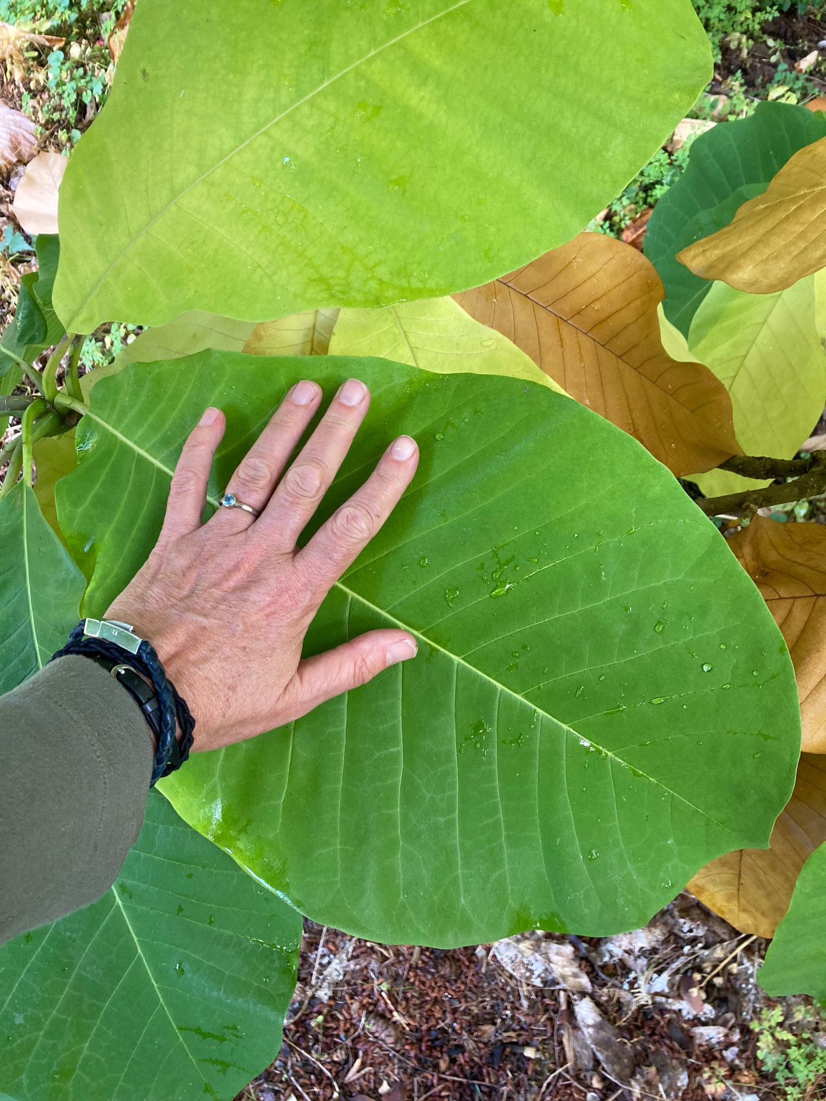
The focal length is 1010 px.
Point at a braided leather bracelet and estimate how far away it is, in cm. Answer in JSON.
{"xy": [125, 671], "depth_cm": 49.9}
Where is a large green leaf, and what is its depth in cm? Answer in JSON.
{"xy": [509, 677], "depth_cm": 47.9}
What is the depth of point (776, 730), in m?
0.45
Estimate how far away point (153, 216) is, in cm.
47.5
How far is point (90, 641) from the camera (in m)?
0.51
